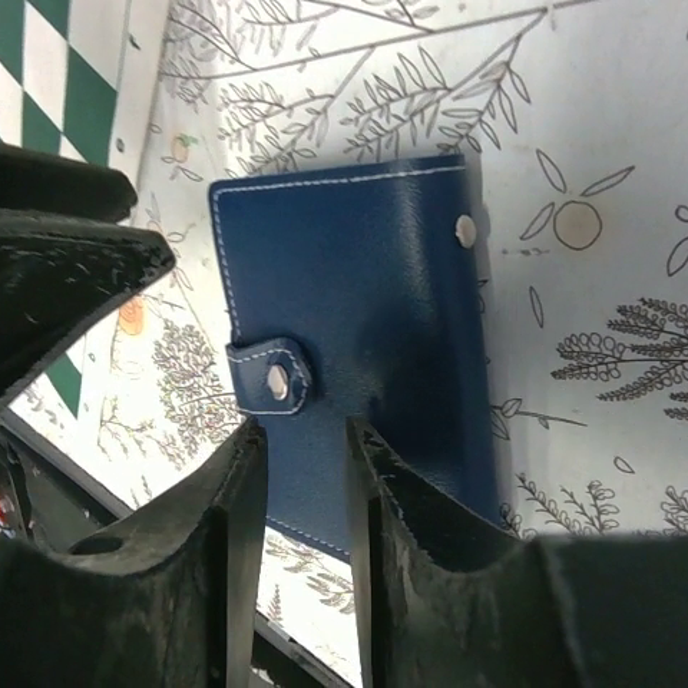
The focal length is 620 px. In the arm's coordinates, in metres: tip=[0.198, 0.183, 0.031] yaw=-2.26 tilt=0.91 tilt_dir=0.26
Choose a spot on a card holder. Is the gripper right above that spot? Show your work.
Card holder: at (346, 264)
Going straight down, the gripper lands at: (333, 413)
Error right in the image: about 0.002 m
Error up in the image: about 0.039 m
Image right, in the arm's axes = (cos(yaw), sin(yaw)) = (cos(-2.26), sin(-2.26)) = (-0.636, -0.772)
Image up, in the arm's axes = (-sin(yaw), cos(yaw)) = (0.772, -0.636)
Move = error right * image right + error up * image up = 0.002 * (-0.636, -0.772) + 0.039 * (0.772, -0.636) = (0.029, -0.026) m
Target = tip + move = (0.198, 0.183) + (0.029, -0.026) = (0.227, 0.157) m
Length of the move = sqrt(0.029^2 + (-0.026)^2) = 0.039 m
Lined up (within 0.02 m)? 0.039 >= 0.02, so no
